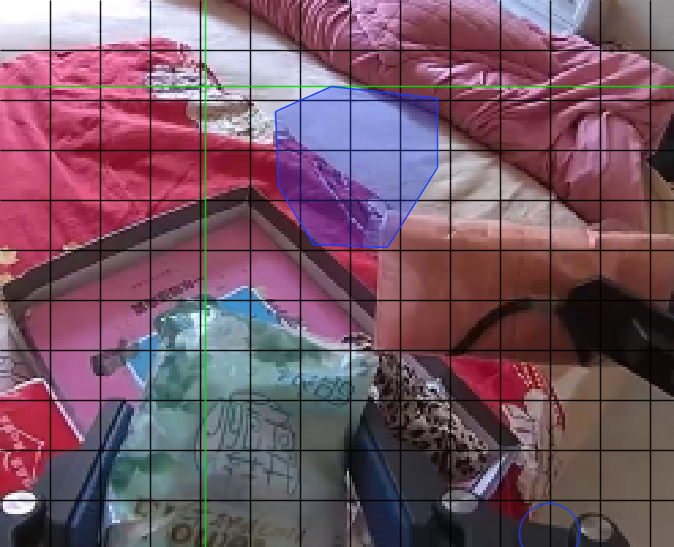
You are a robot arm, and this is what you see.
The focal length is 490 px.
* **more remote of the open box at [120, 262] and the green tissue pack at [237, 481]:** the open box
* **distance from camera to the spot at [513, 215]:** 58.2cm
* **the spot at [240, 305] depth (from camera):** 35.3cm
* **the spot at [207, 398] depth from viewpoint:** 9.2cm
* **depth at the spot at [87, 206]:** 36.6cm
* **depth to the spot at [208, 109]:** 52.6cm
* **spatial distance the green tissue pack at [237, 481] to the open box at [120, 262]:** 28.9cm
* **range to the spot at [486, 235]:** 12.9cm
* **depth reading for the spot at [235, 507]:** 8.3cm
